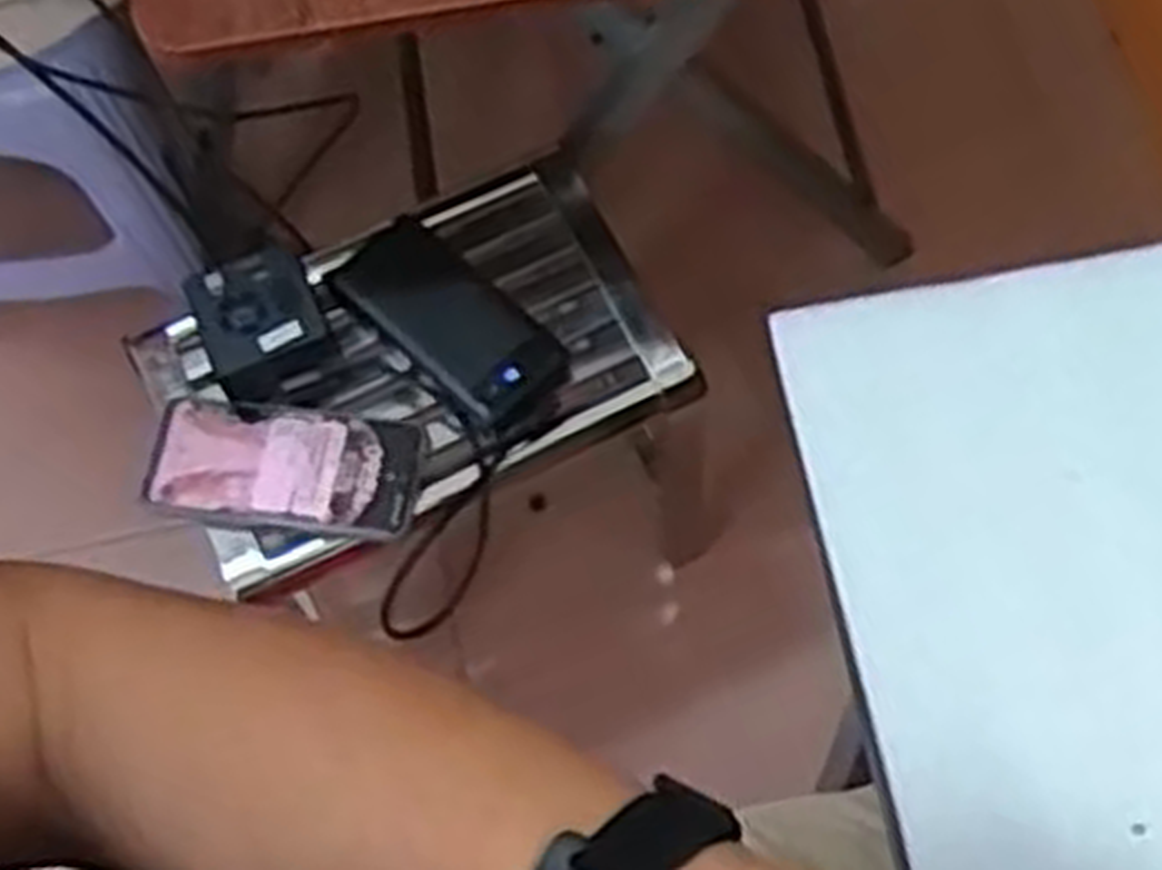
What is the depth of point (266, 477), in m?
0.915
